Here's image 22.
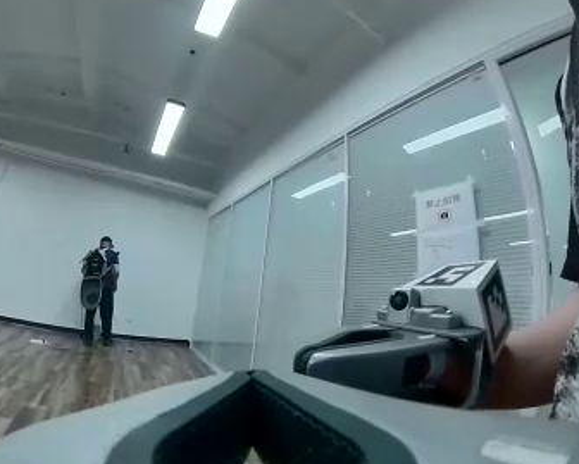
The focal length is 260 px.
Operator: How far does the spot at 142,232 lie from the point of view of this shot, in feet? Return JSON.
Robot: {"value_ft": 13.1}
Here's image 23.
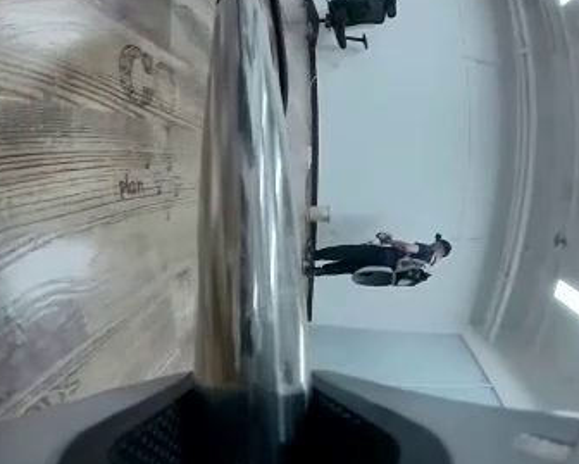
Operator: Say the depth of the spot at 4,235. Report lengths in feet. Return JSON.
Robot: {"value_ft": 0.3}
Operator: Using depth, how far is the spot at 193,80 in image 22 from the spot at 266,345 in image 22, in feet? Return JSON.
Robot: {"value_ft": 11.0}
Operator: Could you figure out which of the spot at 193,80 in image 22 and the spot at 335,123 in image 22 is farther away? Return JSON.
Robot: {"value": "spot at 193,80 in image 22"}
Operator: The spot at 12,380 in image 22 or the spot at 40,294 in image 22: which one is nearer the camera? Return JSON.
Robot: {"value": "spot at 12,380 in image 22"}
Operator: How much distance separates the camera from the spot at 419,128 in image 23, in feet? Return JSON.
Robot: {"value_ft": 10.2}
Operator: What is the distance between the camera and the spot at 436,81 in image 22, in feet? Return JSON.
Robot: {"value_ft": 4.9}
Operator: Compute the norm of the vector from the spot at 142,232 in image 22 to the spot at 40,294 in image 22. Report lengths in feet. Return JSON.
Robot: {"value_ft": 6.5}
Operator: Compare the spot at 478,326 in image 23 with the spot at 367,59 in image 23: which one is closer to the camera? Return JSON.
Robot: {"value": "spot at 367,59 in image 23"}
